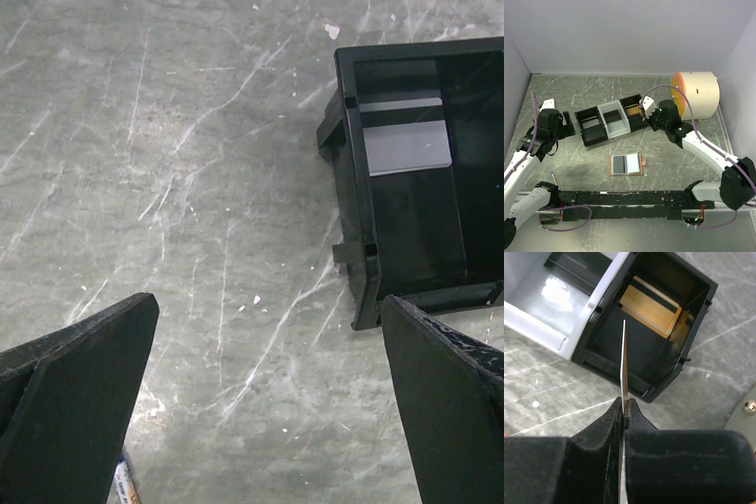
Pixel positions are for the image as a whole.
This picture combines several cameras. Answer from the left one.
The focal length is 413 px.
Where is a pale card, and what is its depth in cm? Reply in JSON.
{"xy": [403, 142], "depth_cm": 32.8}
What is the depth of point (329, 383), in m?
0.32
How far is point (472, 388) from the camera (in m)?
0.08
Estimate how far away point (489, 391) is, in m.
0.08
